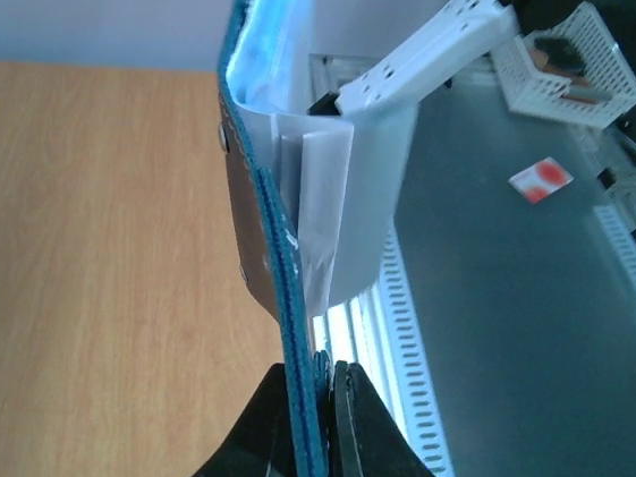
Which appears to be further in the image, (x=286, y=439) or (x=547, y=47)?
(x=547, y=47)

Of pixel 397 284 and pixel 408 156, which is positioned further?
pixel 408 156

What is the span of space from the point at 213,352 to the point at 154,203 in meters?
0.22

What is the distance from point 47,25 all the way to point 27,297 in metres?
0.44

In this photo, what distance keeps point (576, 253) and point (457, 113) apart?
0.30 meters

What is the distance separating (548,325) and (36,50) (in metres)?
0.86

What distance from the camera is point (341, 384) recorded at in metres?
0.08

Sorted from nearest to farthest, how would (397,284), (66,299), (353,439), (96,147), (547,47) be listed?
(353,439), (66,299), (397,284), (96,147), (547,47)

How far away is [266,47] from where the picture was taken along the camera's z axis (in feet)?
0.31

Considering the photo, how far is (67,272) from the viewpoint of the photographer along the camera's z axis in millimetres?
514

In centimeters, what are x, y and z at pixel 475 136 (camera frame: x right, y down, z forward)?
(26.4, -17.1, 74.2)

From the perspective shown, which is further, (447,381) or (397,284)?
(397,284)

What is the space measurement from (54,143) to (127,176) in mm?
119

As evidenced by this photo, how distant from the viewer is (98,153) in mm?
612

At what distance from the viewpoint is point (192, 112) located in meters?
0.68

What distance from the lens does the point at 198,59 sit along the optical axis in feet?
2.46

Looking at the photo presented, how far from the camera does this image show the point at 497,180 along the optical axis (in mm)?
694

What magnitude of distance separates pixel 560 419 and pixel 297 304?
0.55 meters

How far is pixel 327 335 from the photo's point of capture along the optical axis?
0.52 metres

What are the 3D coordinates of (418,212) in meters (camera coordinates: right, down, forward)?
(0.144, -0.037, 0.638)

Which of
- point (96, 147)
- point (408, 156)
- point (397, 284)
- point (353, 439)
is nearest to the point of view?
point (353, 439)

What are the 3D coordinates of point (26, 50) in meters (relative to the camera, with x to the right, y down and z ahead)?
(-0.467, -0.302, 0.694)

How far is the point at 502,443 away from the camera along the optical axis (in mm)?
484
